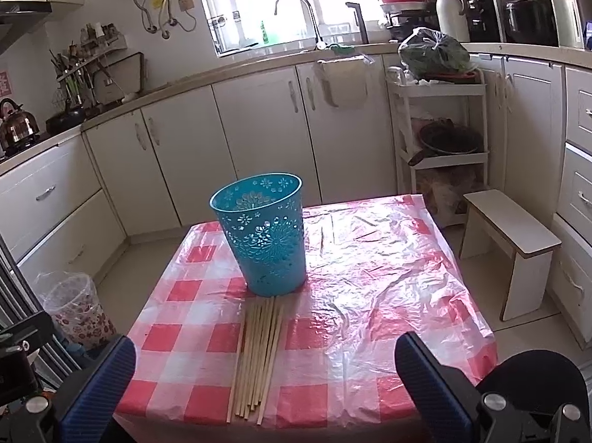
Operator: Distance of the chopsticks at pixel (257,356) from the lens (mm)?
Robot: It's about 387 millimetres away.
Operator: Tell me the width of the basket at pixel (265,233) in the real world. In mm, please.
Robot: It's about 112 millimetres across.
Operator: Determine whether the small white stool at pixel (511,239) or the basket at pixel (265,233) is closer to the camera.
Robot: The basket, I think.
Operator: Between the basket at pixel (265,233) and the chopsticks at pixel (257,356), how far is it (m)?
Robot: It comes to 0.161 metres.
